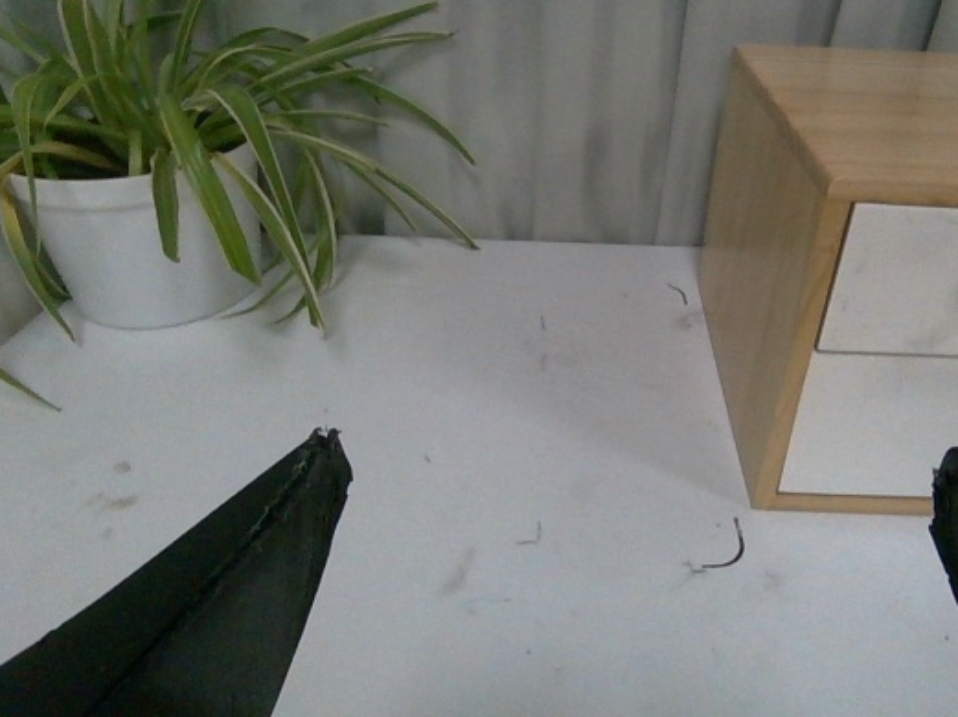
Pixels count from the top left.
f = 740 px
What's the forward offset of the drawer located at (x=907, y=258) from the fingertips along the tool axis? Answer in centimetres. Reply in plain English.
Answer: 22.0 cm more.
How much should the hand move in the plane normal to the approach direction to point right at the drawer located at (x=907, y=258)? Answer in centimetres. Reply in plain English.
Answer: Go 15.0 cm to the right and 8.7 cm down.
